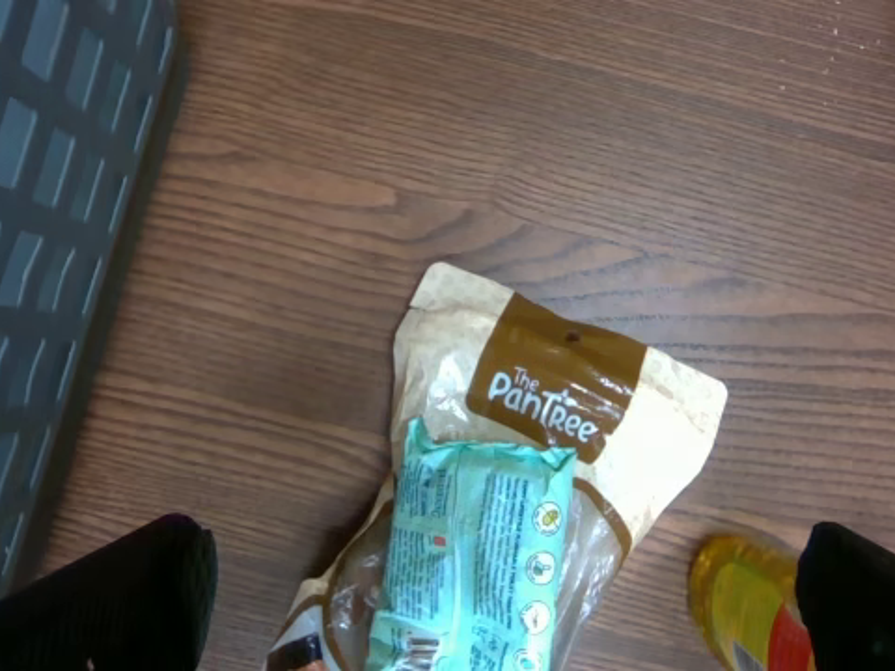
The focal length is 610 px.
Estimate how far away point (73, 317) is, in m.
0.240
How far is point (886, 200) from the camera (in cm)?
32.4
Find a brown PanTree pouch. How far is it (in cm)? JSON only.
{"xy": [539, 373], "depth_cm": 26.9}
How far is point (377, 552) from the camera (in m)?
0.261
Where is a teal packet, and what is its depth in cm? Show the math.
Location: (480, 547)
Edges: (389, 544), (564, 572)
Span in the image = √((564 - 389)² + (572 - 544)²) = 177 px
True span ≈ 7.2 cm
Depth = focal length · true span / span in the image = 610 · 7.2 / 177 = 24.8 cm
